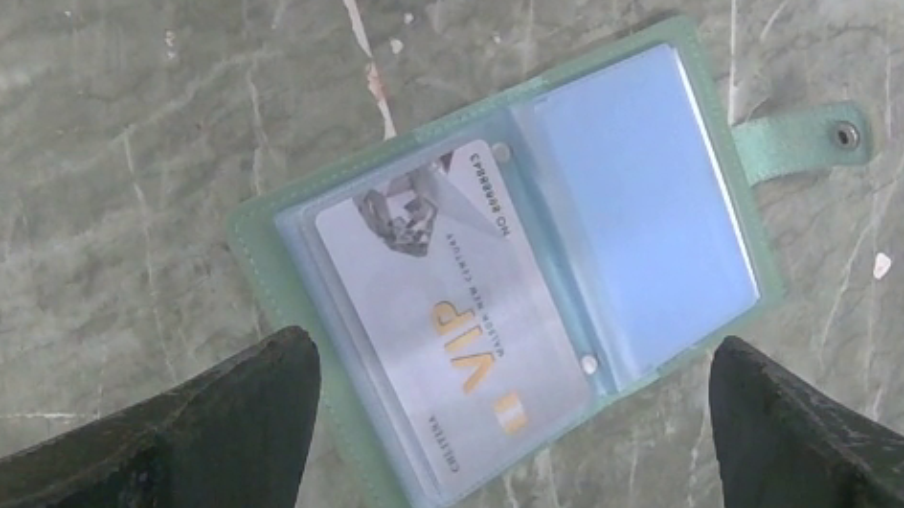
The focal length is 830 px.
Would you mind estimating how wide the white VIP credit card is?
A) 7.9 centimeters B) 5.3 centimeters
B)
Estimate how far from the lens the white VIP credit card is.
A) 22.6 centimeters B) 14.3 centimeters C) 35.7 centimeters D) 9.0 centimeters
A)
Measure the card holder seen at <516, 257> to the white VIP credit card seen at <426, 244>, straight line.
A) 7.1 centimeters B) 2.8 centimeters C) 4.5 centimeters
B)
The white VIP credit card length?
A) 5.0 centimeters B) 8.7 centimeters C) 1.6 centimeters D) 2.8 centimeters
B)
